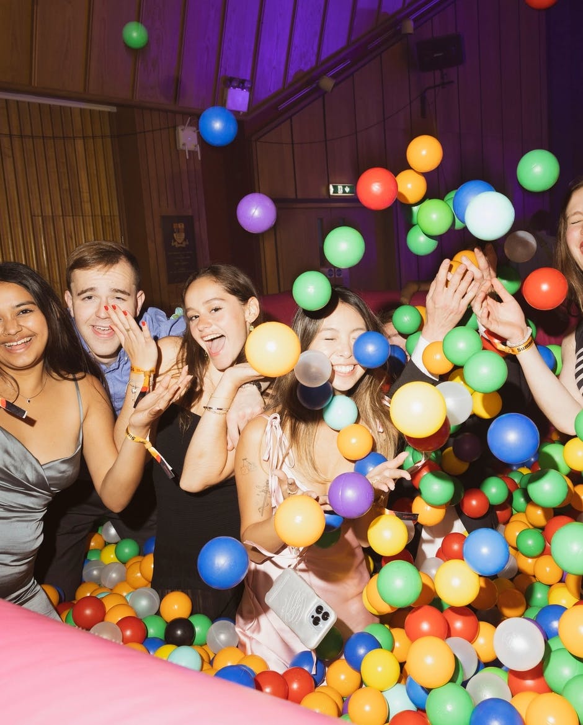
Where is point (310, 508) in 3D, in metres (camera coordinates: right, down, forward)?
(0.04, 0.29, 1.30)

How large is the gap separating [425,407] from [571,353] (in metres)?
0.86

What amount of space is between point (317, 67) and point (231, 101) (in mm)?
917

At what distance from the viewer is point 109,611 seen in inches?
85.4

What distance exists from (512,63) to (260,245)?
156 inches

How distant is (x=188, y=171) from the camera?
5543 mm

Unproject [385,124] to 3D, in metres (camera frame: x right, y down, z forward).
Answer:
(0.98, -2.49, 6.76)

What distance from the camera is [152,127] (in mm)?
5184

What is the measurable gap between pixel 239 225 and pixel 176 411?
3.78 m

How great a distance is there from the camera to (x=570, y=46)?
724cm

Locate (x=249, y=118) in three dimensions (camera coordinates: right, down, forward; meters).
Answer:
(-0.37, -2.15, 5.68)

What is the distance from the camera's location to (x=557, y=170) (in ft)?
5.22

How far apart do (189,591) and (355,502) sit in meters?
1.06

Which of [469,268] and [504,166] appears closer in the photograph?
[469,268]

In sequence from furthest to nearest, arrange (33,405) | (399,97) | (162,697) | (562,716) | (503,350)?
(399,97) → (33,405) → (503,350) → (562,716) → (162,697)

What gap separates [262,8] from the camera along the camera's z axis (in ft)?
17.6

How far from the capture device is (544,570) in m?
2.00

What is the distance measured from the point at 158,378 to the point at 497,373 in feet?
3.40

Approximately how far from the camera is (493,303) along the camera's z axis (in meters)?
1.53

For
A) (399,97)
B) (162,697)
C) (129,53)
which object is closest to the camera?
(162,697)

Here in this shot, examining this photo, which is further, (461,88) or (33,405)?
(461,88)

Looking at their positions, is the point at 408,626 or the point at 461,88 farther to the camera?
the point at 461,88

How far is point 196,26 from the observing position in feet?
16.7
